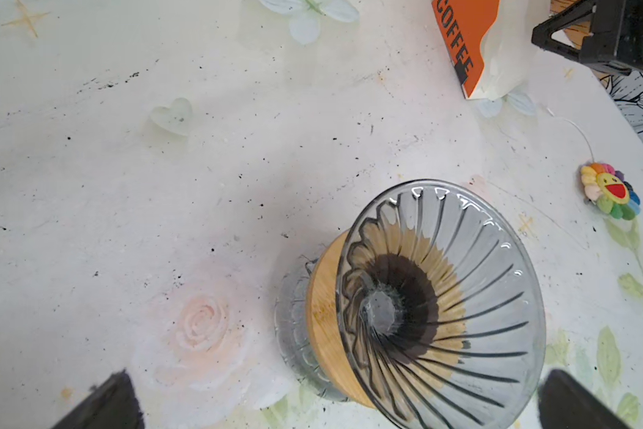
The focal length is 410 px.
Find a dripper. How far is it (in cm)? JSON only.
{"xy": [442, 312], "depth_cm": 24.2}
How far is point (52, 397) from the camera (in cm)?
26.1
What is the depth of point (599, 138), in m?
0.525
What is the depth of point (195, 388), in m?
0.288
